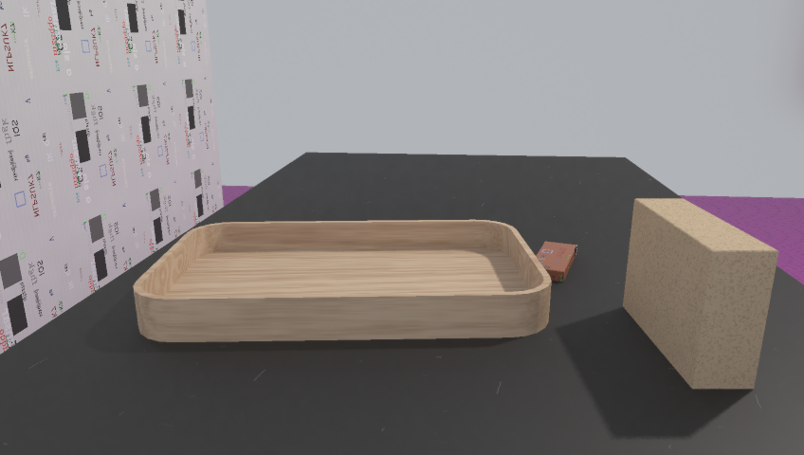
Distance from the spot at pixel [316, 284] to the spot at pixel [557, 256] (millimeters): 293
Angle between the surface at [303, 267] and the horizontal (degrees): 0
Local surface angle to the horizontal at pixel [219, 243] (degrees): 90
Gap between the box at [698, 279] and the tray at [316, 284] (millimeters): 83
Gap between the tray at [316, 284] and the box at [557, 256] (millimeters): 4
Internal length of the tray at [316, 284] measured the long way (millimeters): 385
